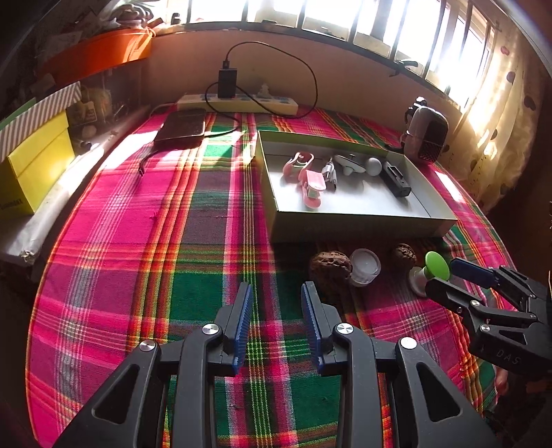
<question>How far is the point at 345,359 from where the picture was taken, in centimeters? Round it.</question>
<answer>6 cm</answer>
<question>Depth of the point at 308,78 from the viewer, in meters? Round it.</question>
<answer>0.44 m</answer>
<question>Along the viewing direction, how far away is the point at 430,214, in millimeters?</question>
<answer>245 mm</answer>
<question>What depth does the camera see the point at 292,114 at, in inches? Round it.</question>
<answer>16 in</answer>
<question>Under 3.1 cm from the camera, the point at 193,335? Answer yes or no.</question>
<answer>no</answer>
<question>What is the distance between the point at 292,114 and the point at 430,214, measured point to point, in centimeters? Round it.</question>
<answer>33 cm</answer>
